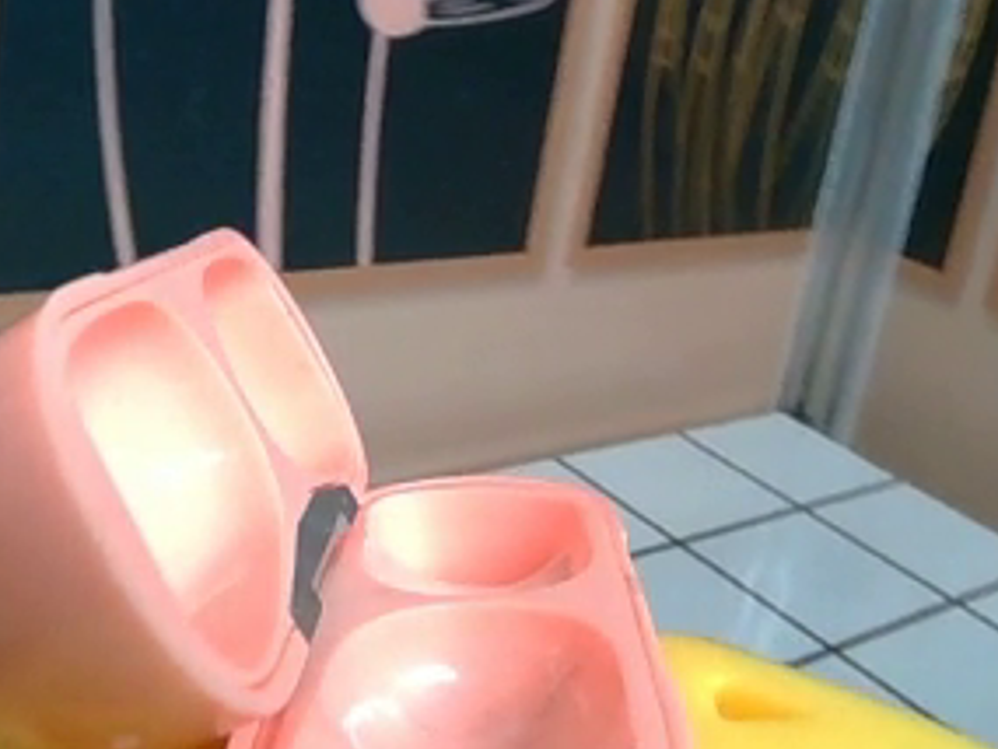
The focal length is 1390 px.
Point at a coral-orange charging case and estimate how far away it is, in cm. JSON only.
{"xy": [456, 733], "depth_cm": 6.9}
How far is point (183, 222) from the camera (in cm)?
63.0
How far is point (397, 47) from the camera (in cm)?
67.2
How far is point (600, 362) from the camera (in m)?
0.831
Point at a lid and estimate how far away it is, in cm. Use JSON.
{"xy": [96, 484], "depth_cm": 5.9}
